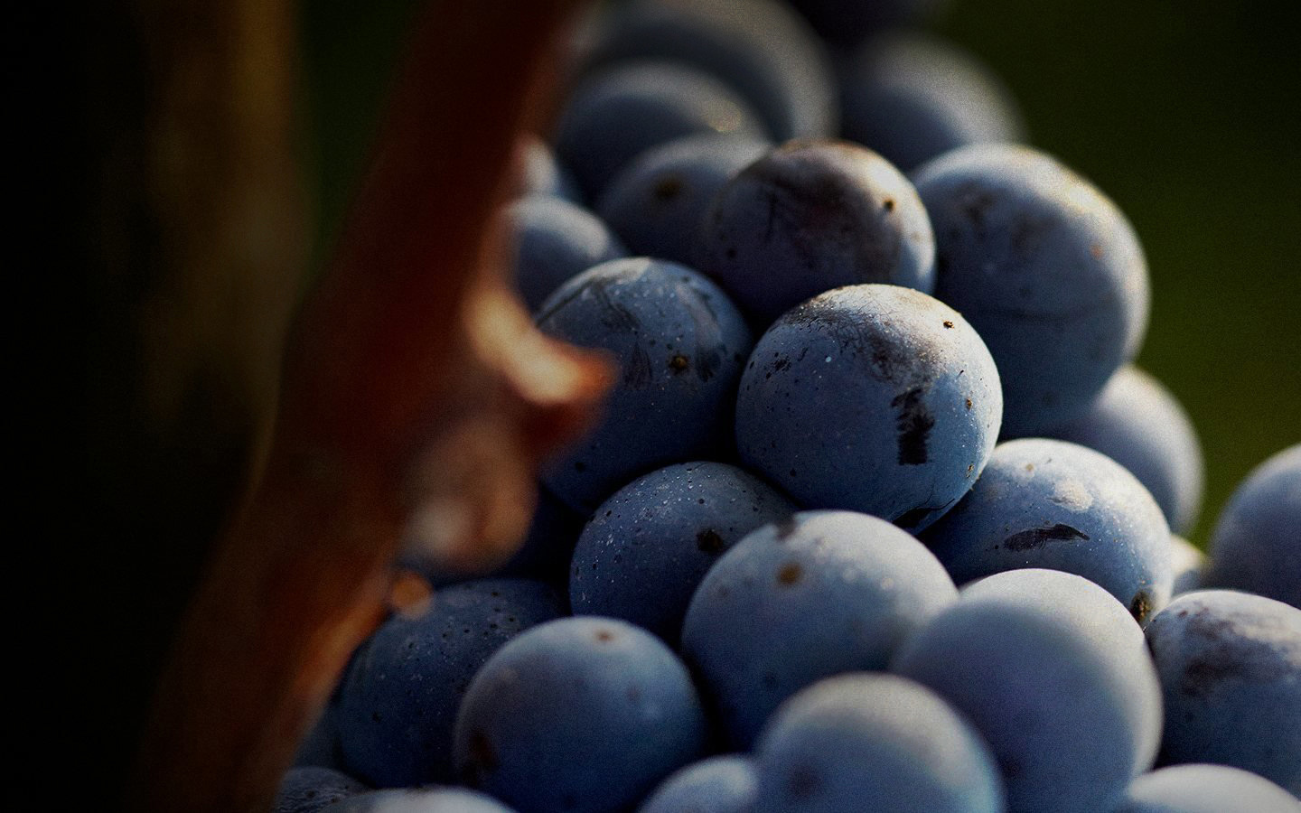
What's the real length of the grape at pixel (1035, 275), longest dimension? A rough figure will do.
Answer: 16 mm
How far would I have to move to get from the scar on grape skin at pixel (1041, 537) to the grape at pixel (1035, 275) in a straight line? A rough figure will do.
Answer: 16 mm
